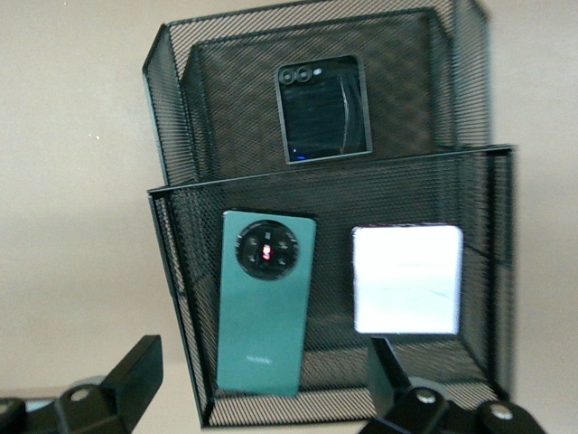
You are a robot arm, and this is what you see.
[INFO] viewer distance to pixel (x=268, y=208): 39.4 cm
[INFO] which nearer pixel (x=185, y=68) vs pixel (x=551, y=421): pixel (x=185, y=68)
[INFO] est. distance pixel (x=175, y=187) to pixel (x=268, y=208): 16.6 cm
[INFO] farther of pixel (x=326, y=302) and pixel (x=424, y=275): pixel (x=326, y=302)
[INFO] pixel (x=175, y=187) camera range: 23.7 cm
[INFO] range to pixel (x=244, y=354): 28.5 cm
